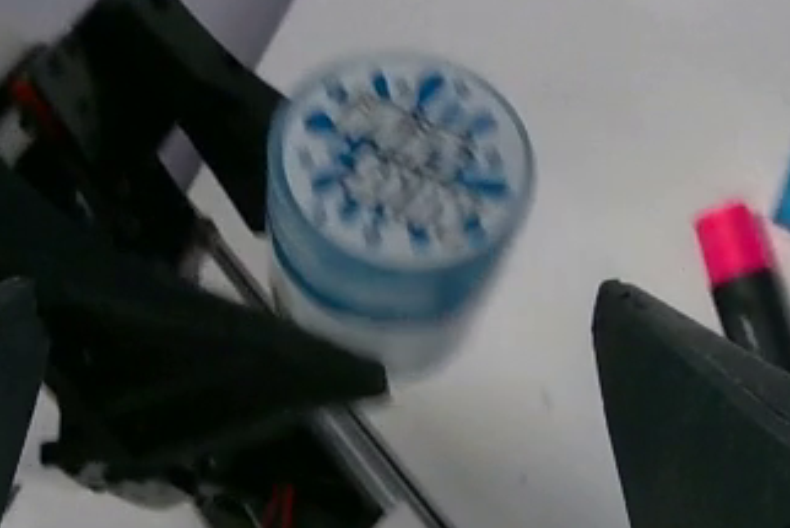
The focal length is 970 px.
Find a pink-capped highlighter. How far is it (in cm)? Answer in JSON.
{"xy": [737, 256], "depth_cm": 40.8}
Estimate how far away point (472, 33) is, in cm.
59.5
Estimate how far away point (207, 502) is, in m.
0.646
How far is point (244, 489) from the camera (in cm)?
57.9
